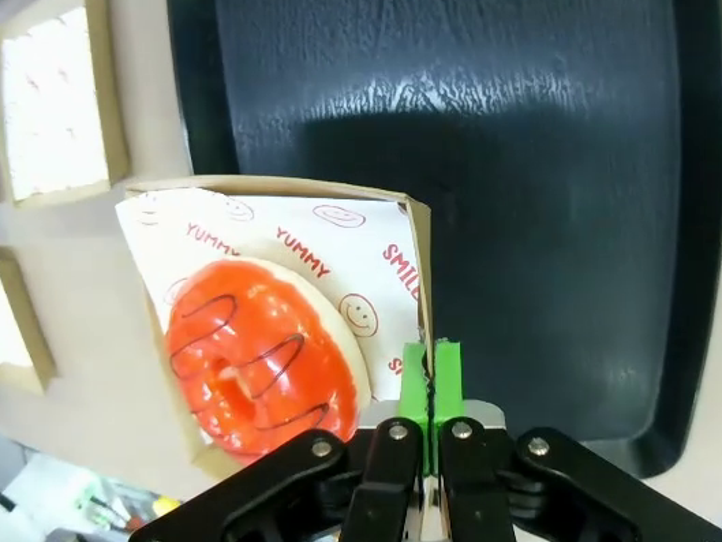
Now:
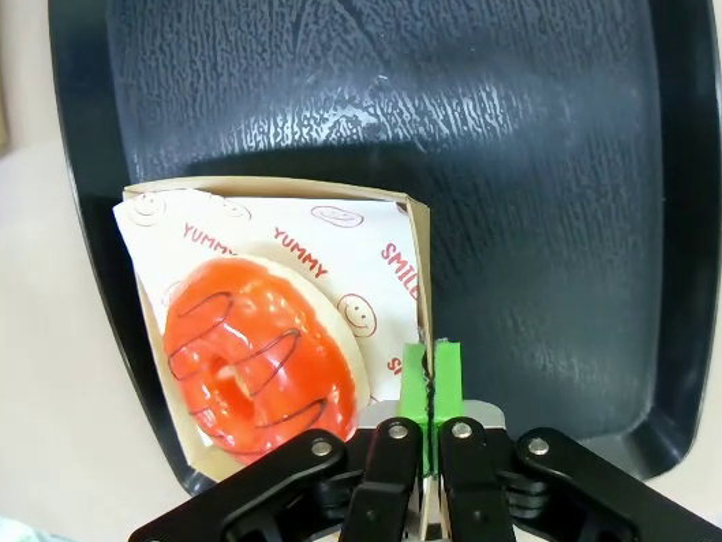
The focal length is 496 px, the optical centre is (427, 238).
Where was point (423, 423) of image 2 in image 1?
on the gripper
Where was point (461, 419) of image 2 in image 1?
on the gripper
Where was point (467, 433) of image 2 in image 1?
on the gripper
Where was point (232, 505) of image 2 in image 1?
on the gripper
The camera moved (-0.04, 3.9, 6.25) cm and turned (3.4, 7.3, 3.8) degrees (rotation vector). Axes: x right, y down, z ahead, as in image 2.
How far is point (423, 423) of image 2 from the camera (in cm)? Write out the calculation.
In image 1: it moves with the camera, so can't triangulate
Depth ≈ 11.2 cm
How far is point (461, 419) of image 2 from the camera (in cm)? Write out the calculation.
In image 1: it moves with the camera, so can't triangulate
Depth ≈ 10.7 cm
